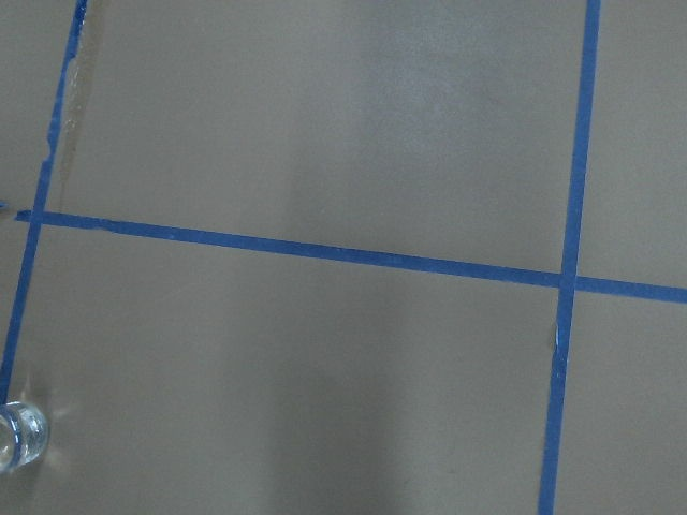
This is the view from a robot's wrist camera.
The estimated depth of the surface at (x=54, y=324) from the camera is 38.0 centimetres.
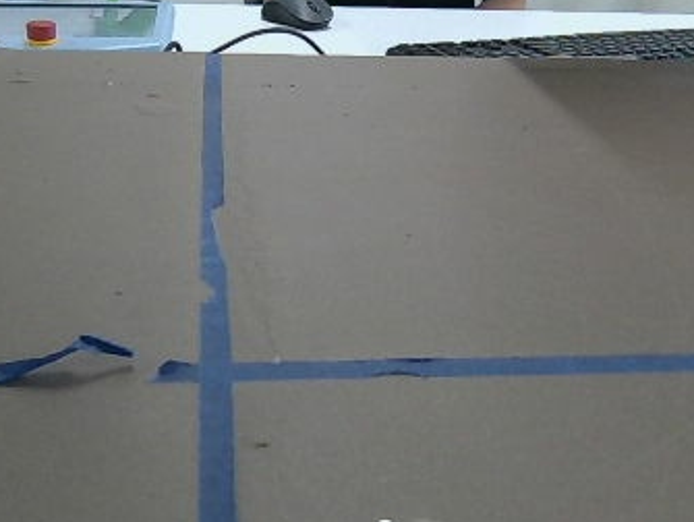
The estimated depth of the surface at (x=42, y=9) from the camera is 108.7 centimetres.
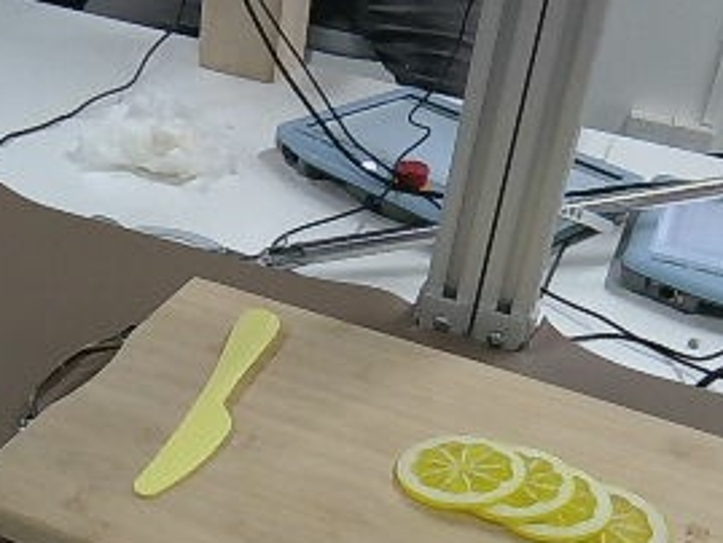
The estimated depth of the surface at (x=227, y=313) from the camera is 68.9 centimetres.
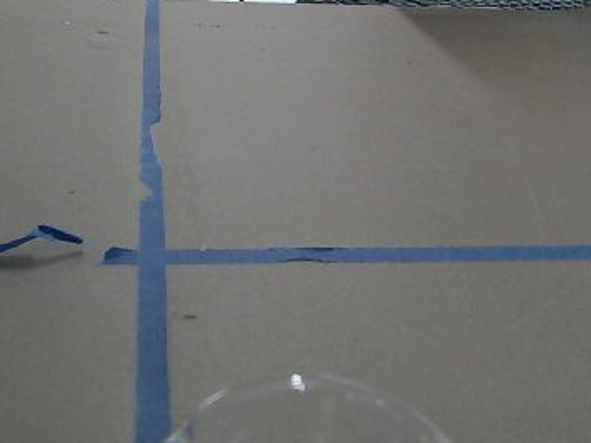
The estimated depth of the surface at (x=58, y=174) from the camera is 34.1 centimetres.
